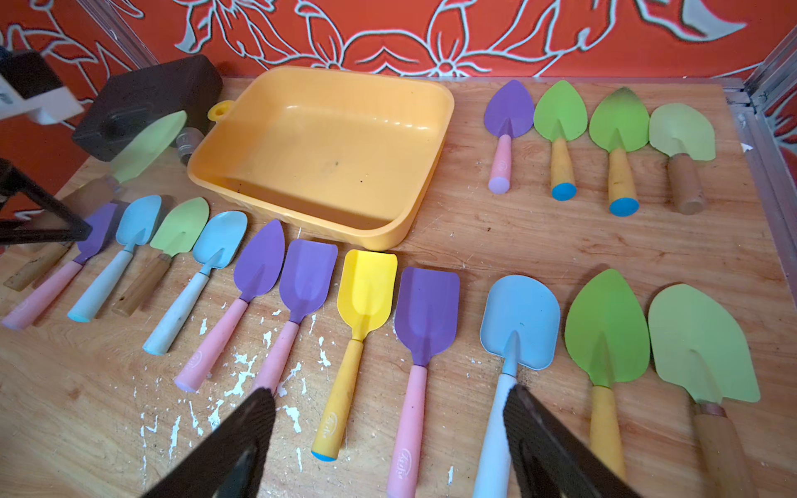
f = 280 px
Prompt: Estimate the distance from the fingertips to the yellow shovel seen at (369, 268). (in centimeters)
Response: 25.6 cm

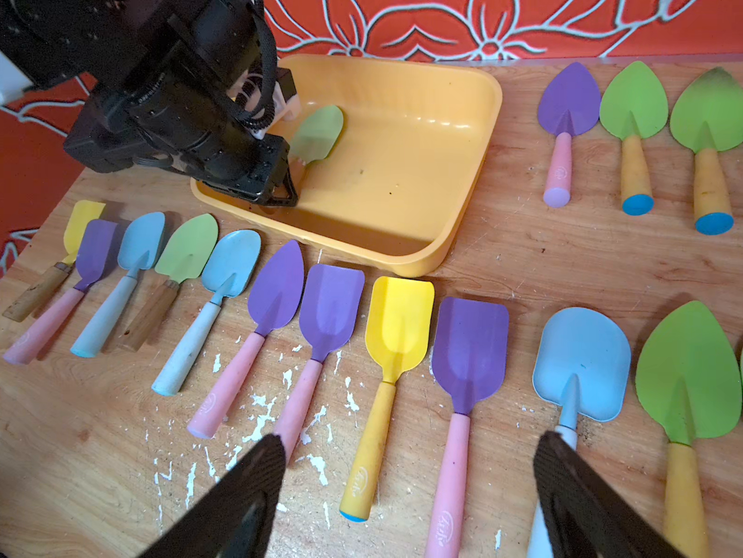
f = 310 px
Prompt: Estimate the distance from the fingertips to the green blade seen at (687, 367). (in centimeters)
Response: 28.9 cm

